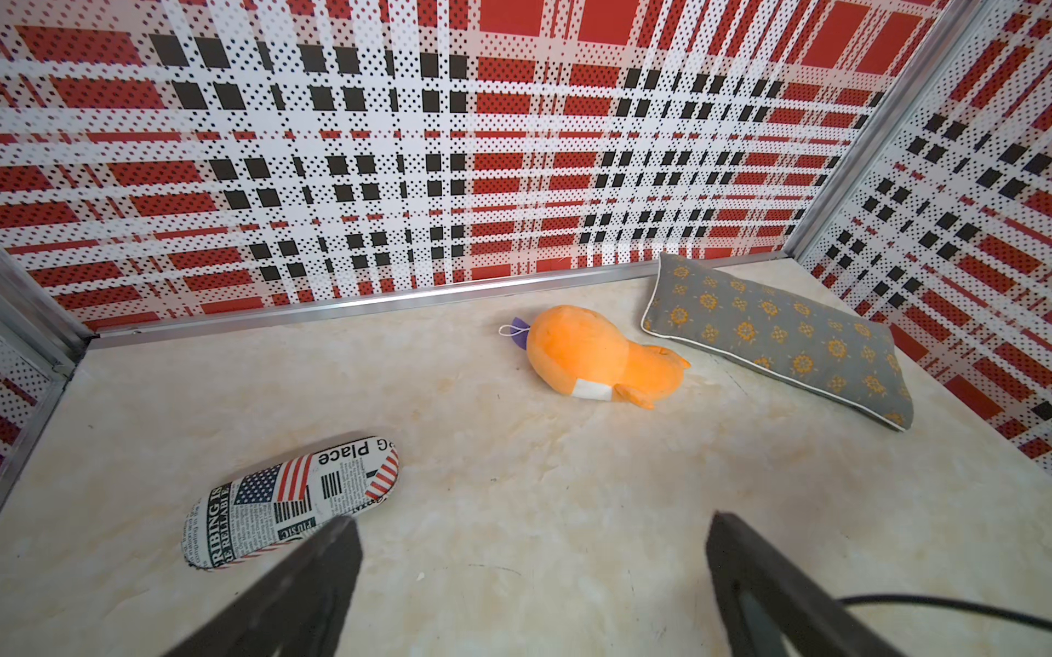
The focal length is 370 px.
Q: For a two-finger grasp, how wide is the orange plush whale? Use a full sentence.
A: The orange plush whale is roughly 3.2 inches across.
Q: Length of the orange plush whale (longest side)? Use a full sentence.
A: Measured end to end, the orange plush whale is approximately 7.2 inches.
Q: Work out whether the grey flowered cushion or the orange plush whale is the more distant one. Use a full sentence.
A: Between the orange plush whale and the grey flowered cushion, the one that lies farther from the camera is the grey flowered cushion.
